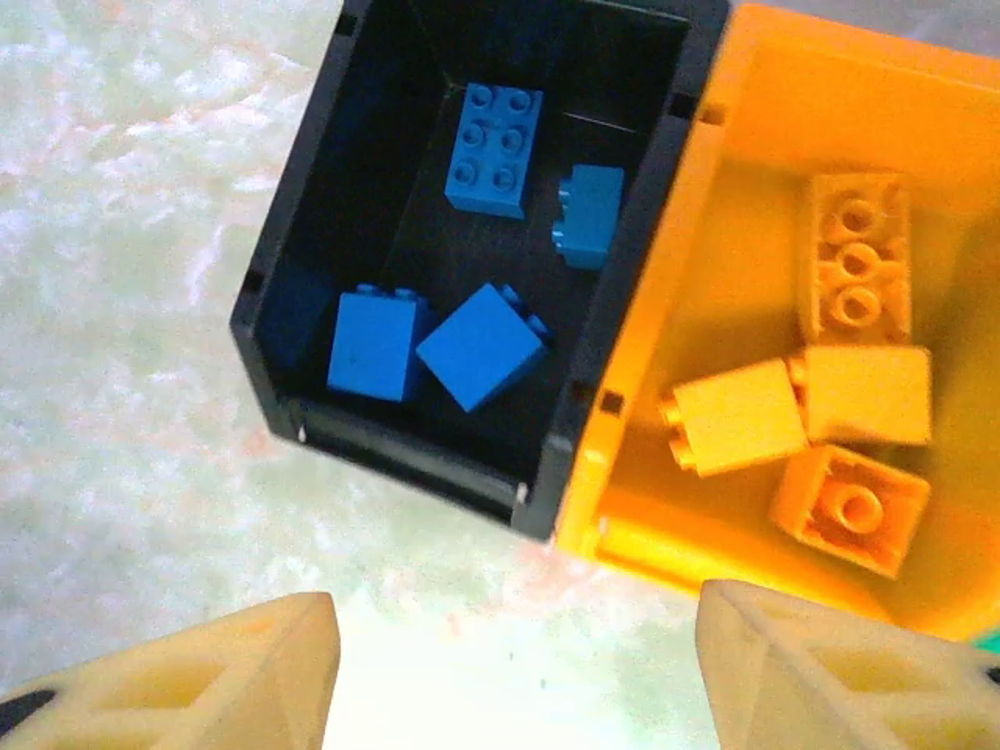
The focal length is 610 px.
Input: Suppose someone pokes the orange bin at [810, 97] so it slides right in the picture; does it go away from the centre or toward the centre of the frame?
Output: away from the centre
Input: If I slice the image with a vertical cut through the gripper, which piece, right or left, would not contain the blue brick at [380, 332]?
Output: right
Input: Which direction, left or right, do you sweep the blue brick at [380, 332] to get it farther from the gripper, as the camera sees it?
Output: left
